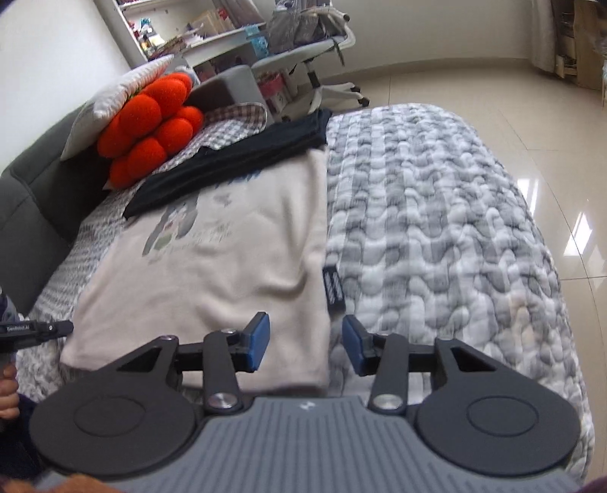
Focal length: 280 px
Q1. How far off is the bed at column 436, row 235 from whoever took this picture?
A1. 199 mm

